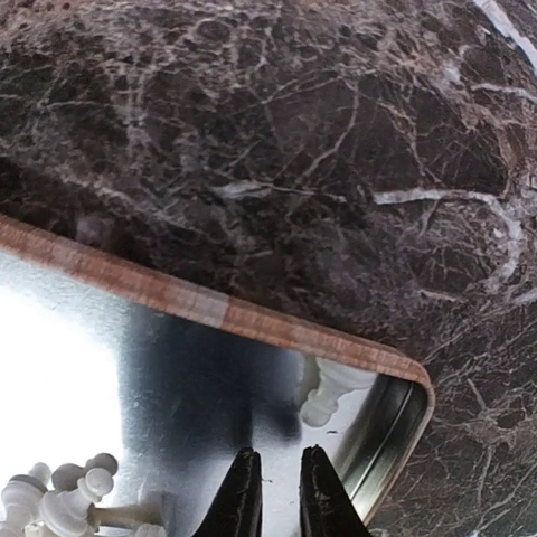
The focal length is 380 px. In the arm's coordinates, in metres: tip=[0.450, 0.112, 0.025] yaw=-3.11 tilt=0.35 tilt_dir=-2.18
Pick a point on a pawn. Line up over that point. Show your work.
Pawn: at (22, 495)
Spot straight below the gripper: (274, 446)
Offset right in the picture: about -0.078 m
Offset up in the picture: about -0.014 m
Picture right, in the arm's axes = (cos(yaw), sin(yaw)) = (cos(-3.11), sin(-3.11)) = (-1.000, -0.032)
Picture up, in the arm's axes = (-sin(yaw), cos(yaw)) = (0.032, -1.000)
Move = offset right * picture right + offset up * picture up = -0.078 * (-1.000, -0.032) + (-0.014) * (0.032, -1.000) = (0.078, 0.016) m
New position = tip + move = (0.450, 0.112) + (0.078, 0.016) = (0.528, 0.128) m
Distance to move = sqrt(0.078^2 + 0.016^2) = 0.080 m
Already lined up (within 0.02 m)? 0.080 >= 0.02, so no
